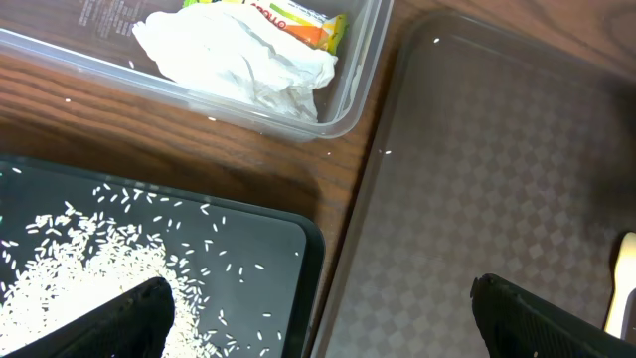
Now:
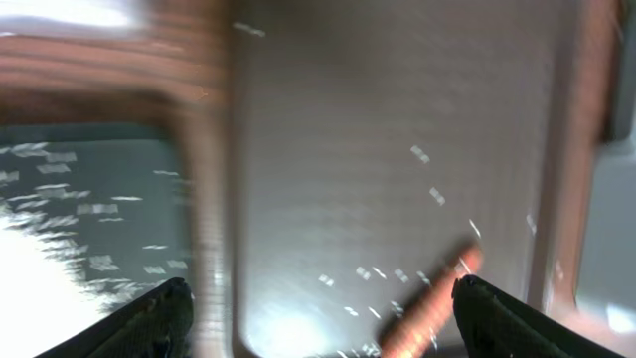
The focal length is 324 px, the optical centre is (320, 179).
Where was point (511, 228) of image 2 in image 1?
out of view
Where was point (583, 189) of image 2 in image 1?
out of view
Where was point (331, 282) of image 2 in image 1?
out of view
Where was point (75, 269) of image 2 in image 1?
[193, 315]
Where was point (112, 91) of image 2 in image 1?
[270, 175]
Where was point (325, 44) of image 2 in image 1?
[446, 174]
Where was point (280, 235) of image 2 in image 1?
[369, 332]
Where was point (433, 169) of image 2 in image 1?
hidden
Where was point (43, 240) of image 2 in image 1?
[179, 282]
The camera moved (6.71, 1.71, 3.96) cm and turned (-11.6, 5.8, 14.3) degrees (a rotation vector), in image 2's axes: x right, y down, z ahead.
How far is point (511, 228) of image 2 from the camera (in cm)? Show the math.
In image 1: out of view, so can't triangulate
Depth by eye ≈ 30.4 cm
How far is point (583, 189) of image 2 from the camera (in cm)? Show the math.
In image 1: out of view, so can't triangulate
Depth by eye ≈ 32.3 cm
